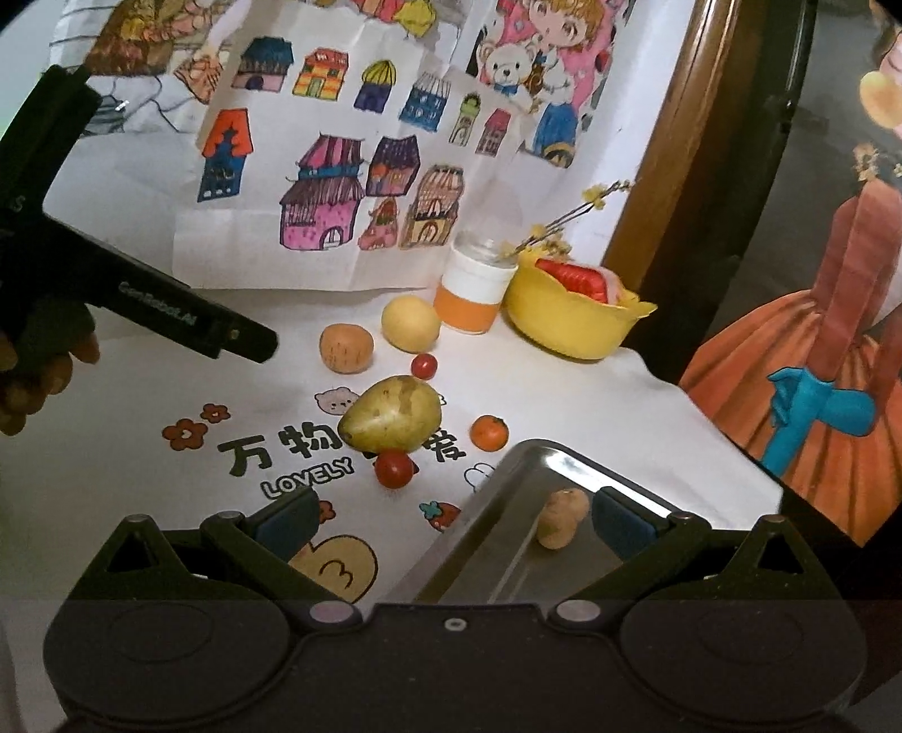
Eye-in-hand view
the small orange located at (490, 433) real width (cm): 3
depth at the tomato located at (393, 467) (cm): 26
nearer item, the metal tray located at (486, 558) vs the small orange located at (490, 433): metal tray
